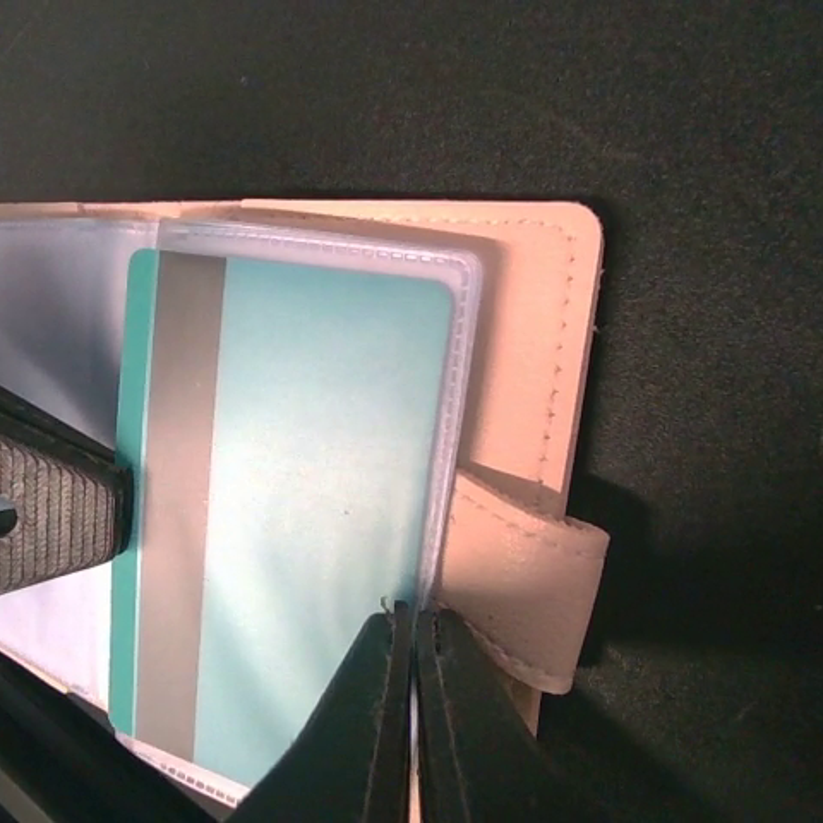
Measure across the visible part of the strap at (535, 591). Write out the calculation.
Physical size ≈ 2.0 cm
Edges: (443, 565), (592, 607)
Apparent size = √((592 − 443)² + (607 − 565)²) = 155 px
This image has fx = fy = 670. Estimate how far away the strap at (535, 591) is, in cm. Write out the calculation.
Distance = focal length × physical size / apparent size = 670 × 2.0 / 155 = 8.6 cm
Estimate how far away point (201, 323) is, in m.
0.11
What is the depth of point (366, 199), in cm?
10.7
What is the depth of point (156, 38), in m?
0.13
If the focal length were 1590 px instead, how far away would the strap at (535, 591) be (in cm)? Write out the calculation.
Distance = focal length × physical size / apparent size = 1590 × 2.0 / 155 = 20.5 cm
